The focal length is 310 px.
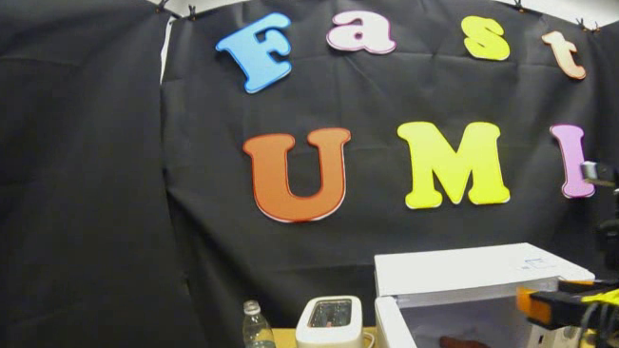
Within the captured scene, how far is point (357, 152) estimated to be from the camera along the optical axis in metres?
0.857

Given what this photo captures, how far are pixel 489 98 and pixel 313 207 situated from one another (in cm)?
69.4

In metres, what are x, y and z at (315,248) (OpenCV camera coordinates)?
(0.014, 0.232, 0.810)

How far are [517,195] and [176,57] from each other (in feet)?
4.039

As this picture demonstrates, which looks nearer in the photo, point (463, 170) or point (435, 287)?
point (435, 287)

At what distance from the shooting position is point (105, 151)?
673mm

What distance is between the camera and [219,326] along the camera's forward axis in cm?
79.6

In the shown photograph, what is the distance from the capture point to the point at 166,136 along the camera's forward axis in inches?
34.16

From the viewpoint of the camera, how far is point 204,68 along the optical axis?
927mm

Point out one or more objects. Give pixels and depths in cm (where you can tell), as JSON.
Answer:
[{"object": "white toaster", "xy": [329, 346], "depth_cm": 40.4}, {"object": "water bottle", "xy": [260, 346]}]

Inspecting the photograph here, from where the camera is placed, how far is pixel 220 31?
0.946 meters

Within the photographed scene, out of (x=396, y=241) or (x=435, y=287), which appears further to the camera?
(x=396, y=241)

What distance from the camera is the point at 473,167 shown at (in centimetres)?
82.0

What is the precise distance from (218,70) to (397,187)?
0.707 m

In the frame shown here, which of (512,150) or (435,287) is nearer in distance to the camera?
(435,287)

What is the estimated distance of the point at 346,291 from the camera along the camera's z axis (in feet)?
2.546

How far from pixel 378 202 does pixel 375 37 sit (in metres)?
0.618

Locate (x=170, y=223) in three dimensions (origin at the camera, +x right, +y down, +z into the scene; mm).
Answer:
(-404, 142, 806)
